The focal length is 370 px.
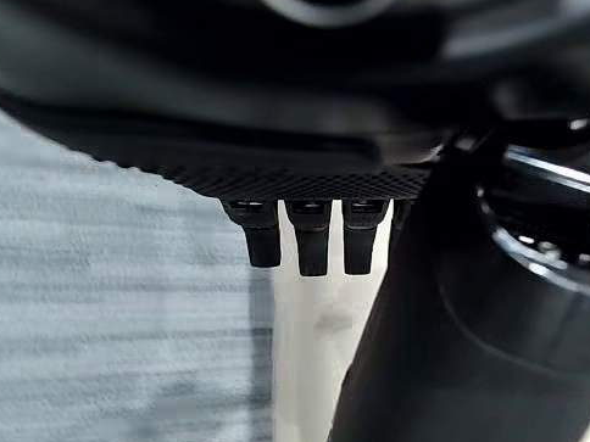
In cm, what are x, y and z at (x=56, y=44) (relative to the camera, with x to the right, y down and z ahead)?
(-2.9, -2.2, 5.2)

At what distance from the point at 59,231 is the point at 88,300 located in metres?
0.12

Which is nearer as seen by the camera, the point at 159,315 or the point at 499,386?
the point at 499,386

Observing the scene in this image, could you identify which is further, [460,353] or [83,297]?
[83,297]

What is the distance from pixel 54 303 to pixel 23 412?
155mm

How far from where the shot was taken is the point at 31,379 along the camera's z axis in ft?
1.94

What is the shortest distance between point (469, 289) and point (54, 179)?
2.474 ft

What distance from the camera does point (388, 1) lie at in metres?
0.04

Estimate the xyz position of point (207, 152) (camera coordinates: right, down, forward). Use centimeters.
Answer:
(-1.5, -1.2, 6.8)

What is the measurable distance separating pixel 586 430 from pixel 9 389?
72.6 centimetres

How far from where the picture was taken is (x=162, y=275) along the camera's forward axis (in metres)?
0.66

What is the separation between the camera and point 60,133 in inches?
2.60

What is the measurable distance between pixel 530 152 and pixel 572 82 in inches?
0.54

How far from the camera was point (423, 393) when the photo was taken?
65 mm

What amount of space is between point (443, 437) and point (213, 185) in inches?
2.82

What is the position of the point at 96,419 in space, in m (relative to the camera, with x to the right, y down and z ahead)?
(-0.290, 0.296, 0.584)

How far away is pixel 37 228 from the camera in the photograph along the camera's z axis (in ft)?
2.14

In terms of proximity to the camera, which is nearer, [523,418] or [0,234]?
[523,418]

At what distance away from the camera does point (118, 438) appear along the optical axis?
0.58m

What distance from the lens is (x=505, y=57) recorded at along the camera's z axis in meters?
0.04

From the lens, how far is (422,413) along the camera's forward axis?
6.7cm
